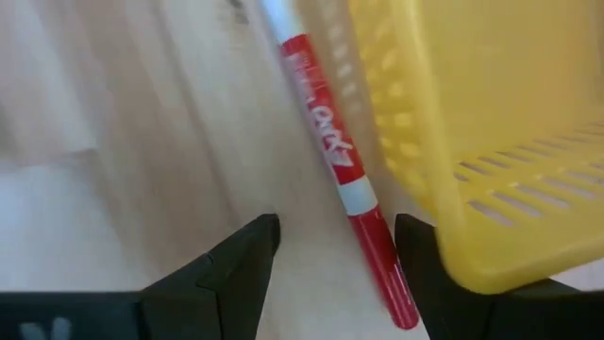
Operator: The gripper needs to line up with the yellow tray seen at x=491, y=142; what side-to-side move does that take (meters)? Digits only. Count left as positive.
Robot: -0.052
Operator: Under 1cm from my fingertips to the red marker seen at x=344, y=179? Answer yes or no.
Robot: No
